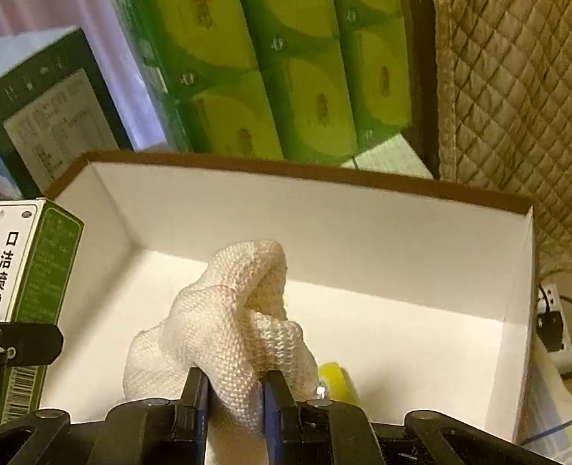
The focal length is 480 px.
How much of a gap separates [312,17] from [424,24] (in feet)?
0.547

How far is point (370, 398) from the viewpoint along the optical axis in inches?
11.89

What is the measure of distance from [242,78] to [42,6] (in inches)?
42.81

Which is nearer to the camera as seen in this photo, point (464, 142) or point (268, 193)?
point (268, 193)

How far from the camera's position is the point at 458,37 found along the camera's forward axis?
1.623ft

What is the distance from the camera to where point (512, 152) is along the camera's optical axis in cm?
59.5

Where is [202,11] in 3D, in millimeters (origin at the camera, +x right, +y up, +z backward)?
(-60, 169, -337)

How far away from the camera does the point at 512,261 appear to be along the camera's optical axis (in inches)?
10.90

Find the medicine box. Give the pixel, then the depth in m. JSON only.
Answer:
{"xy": [10, 271], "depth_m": 0.189}

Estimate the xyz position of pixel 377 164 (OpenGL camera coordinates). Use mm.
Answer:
(92, 68, -476)

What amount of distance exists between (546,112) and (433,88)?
0.629ft

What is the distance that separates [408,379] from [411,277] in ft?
0.228

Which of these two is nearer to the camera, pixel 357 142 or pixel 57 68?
pixel 57 68

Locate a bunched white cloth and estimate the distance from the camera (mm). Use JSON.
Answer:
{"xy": [230, 329], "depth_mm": 131}

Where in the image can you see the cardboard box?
[515,284]

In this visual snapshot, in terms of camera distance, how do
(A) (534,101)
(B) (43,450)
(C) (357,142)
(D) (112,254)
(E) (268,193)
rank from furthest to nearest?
1. (A) (534,101)
2. (C) (357,142)
3. (D) (112,254)
4. (E) (268,193)
5. (B) (43,450)

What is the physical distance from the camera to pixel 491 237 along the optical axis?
10.76 inches

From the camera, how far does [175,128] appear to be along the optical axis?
40.1 centimetres

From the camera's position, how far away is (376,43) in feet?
1.427

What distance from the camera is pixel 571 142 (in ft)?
2.006
